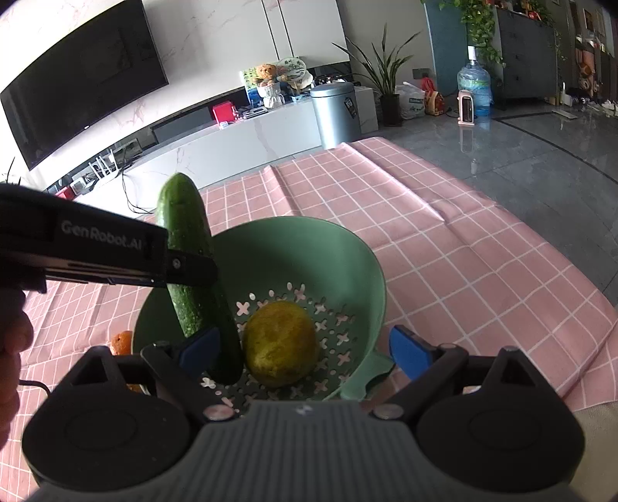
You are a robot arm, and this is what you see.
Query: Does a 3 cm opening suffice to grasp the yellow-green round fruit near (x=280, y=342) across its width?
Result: Nope
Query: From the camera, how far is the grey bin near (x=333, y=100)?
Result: About 136.6 cm
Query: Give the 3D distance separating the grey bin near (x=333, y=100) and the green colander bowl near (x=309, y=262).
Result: About 139.1 cm
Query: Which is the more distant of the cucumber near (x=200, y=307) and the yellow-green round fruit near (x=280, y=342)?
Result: The yellow-green round fruit
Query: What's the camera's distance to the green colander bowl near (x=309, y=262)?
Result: About 27.7 cm
